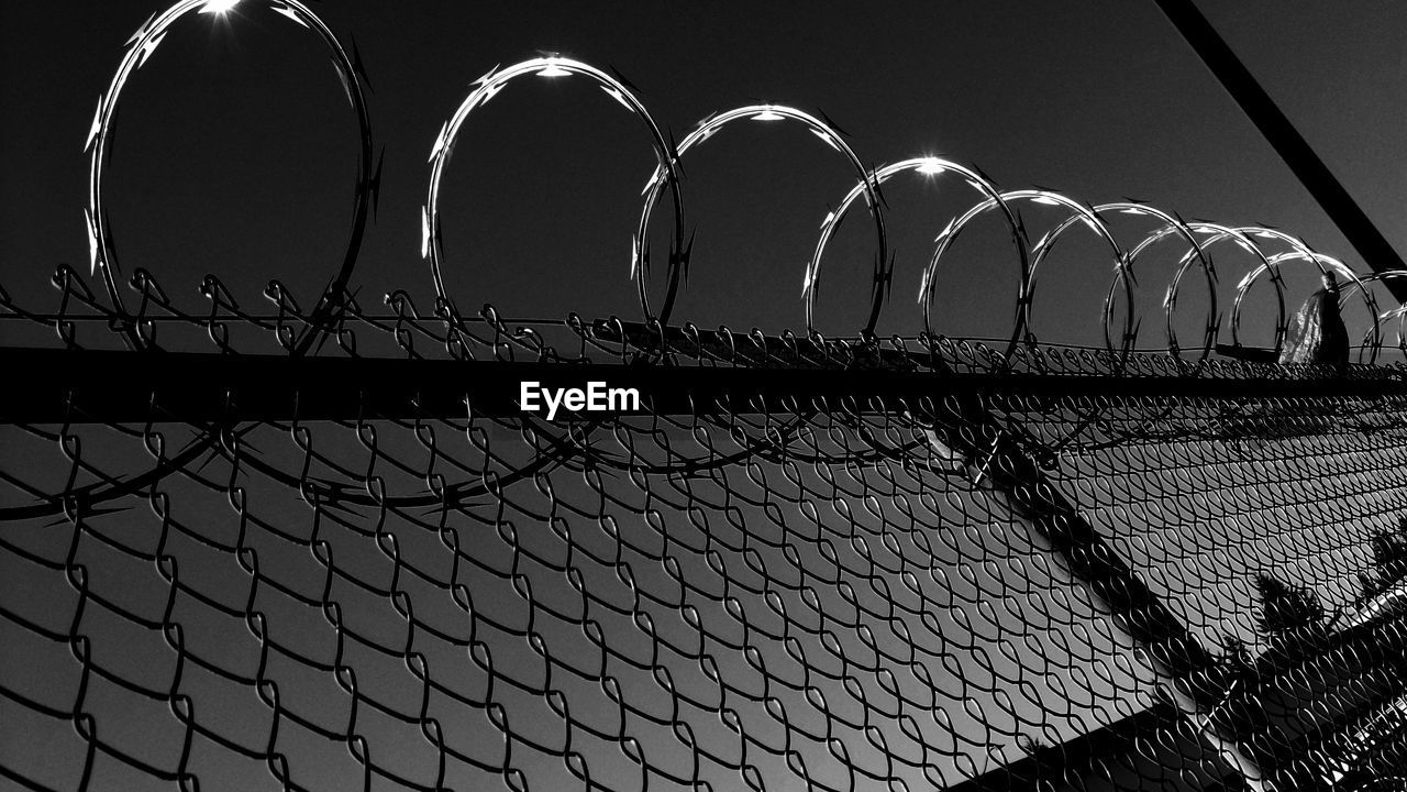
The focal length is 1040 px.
- the curved wire loop at pixel x=483, y=99 depth from viewpoint (metres): 1.22
